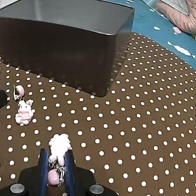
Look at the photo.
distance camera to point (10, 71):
0.196m
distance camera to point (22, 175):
0.082m
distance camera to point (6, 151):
0.127m
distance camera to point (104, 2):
0.199m
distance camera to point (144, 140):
0.152m
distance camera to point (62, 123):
0.154m
